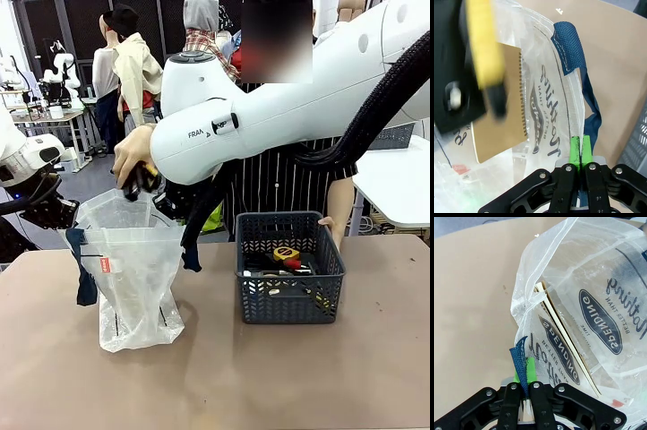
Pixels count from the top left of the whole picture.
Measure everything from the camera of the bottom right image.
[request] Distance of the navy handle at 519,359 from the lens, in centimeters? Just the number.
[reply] 12.5
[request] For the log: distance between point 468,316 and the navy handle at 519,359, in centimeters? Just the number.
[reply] 24.9
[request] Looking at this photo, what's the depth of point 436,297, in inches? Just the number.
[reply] 12.1
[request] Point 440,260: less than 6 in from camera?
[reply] Nope.
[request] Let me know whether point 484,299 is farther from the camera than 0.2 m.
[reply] Yep.
